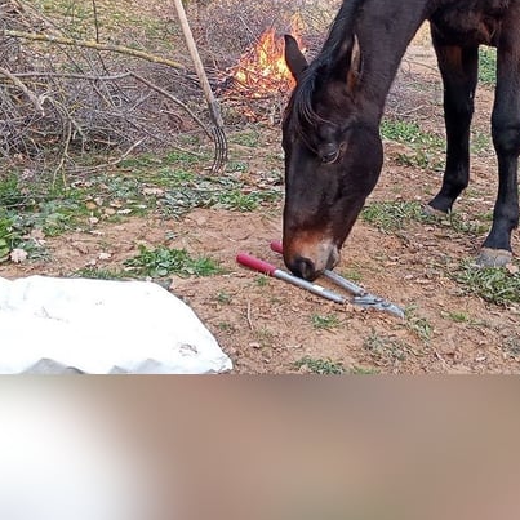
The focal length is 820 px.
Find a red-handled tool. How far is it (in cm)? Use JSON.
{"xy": [352, 289], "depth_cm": 234.1}
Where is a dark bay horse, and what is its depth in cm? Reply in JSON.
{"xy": [507, 21], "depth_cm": 257.7}
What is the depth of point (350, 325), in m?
2.249
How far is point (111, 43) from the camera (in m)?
2.640
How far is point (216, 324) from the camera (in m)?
2.245
